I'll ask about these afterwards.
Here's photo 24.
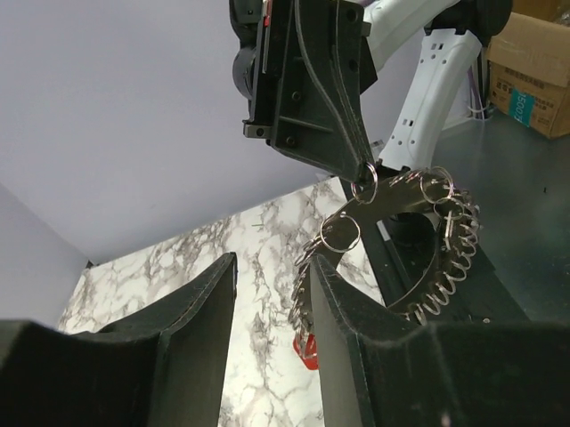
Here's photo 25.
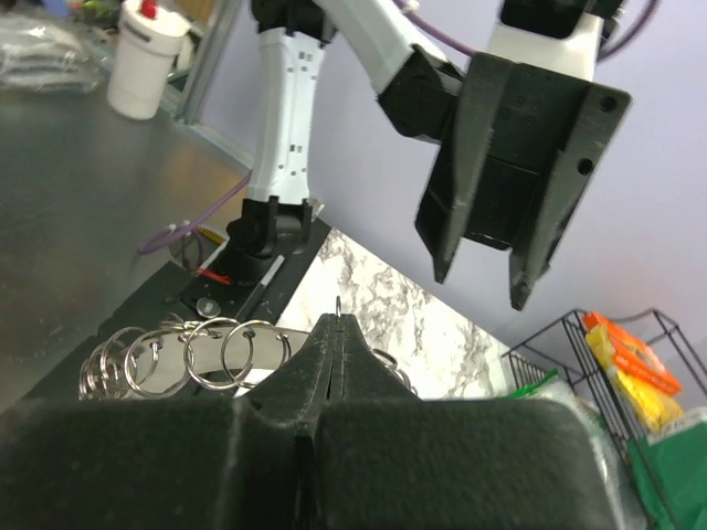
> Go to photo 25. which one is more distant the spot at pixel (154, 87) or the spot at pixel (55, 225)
the spot at pixel (154, 87)
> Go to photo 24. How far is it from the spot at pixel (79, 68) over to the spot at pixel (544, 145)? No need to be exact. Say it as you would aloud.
eight hundred sixty-six millimetres
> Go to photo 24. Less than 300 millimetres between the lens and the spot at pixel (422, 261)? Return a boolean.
false
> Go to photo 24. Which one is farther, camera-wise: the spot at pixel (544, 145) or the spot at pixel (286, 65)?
the spot at pixel (544, 145)
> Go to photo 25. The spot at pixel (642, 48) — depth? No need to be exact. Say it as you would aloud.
five hundred ninety-nine millimetres
